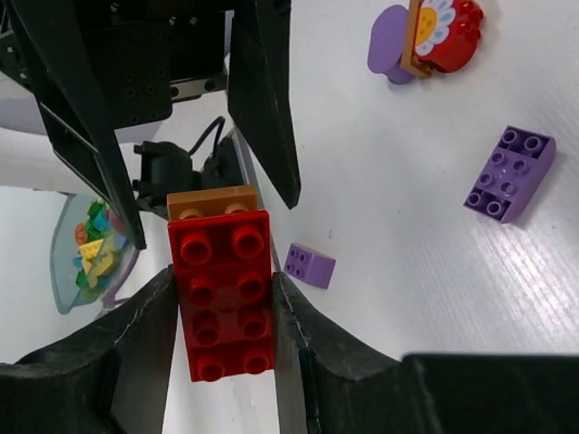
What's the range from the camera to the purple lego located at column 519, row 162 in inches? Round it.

Its depth is about 11 in.

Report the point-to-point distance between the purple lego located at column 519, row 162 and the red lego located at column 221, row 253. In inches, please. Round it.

Somewhere around 10 in.

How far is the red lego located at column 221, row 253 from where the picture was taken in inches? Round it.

Approximately 5 in.

